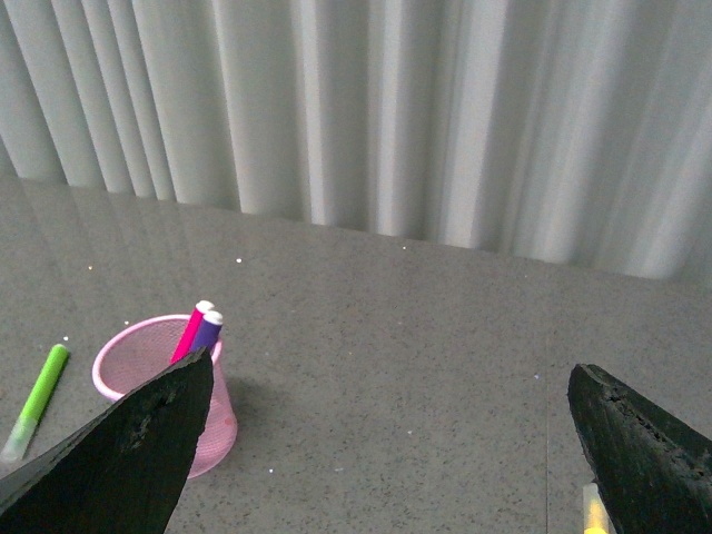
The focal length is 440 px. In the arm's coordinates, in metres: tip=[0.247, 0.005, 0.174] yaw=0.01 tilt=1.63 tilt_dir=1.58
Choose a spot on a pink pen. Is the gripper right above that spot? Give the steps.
Pink pen: pixel (204, 306)
Going straight down, the gripper lands: below the image
Gap right in the image ≈ -0.126 m
Gap up in the image ≈ 0.208 m
Image right, in the arm's axes = (cos(yaw), sin(yaw)) = (cos(0.01), sin(0.01)) = (1.000, 0.010)
Image up, in the arm's axes = (-sin(yaw), cos(yaw)) = (-0.010, 1.000)
Move = gap right · image right + gap up · image up = -0.126 · (1.000, 0.010) + 0.208 · (-0.010, 1.000) = (-0.128, 0.207) m
Goal = tip + move = (0.247, 0.005) + (-0.128, 0.207) = (0.119, 0.212) m
Length of the move = √((-0.128)² + 0.207²) = 0.243 m
Lined up (within 0.02 m)? 0.243 ≥ 0.02, so no
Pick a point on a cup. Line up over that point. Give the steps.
Cup: pixel (139, 350)
Going straight down, the gripper lands: below the image
Gap right in the image ≈ -0.184 m
Gap up in the image ≈ 0.204 m
Image right, in the arm's axes = (cos(yaw), sin(yaw)) = (cos(0.01), sin(0.01)) = (1.000, 0.010)
Image up, in the arm's axes = (-sin(yaw), cos(yaw)) = (-0.010, 1.000)
Move = gap right · image right + gap up · image up = -0.184 · (1.000, 0.010) + 0.204 · (-0.010, 1.000) = (-0.186, 0.202) m
Goal = tip + move = (0.247, 0.005) + (-0.186, 0.202) = (0.061, 0.207) m
Length of the move = √((-0.186)² + 0.202²) = 0.275 m
Lined up to begin with (within 0.02 m)? 0.275 ≥ 0.02, so no
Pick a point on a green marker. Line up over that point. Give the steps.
Green marker: pixel (30, 414)
Going straight down, the gripper lands: below the image
Gap right in the image ≈ -0.301 m
Gap up in the image ≈ 0.208 m
Image right, in the arm's axes = (cos(yaw), sin(yaw)) = (cos(0.01), sin(0.01)) = (1.000, 0.010)
Image up, in the arm's axes = (-sin(yaw), cos(yaw)) = (-0.010, 1.000)
Move = gap right · image right + gap up · image up = -0.301 · (1.000, 0.010) + 0.208 · (-0.010, 1.000) = (-0.303, 0.205) m
Goal = tip + move = (0.247, 0.005) + (-0.303, 0.205) = (-0.056, 0.210) m
Length of the move = √((-0.303)² + 0.205²) = 0.366 m
Lined up to begin with (within 0.02 m)? 0.366 ≥ 0.02, so no
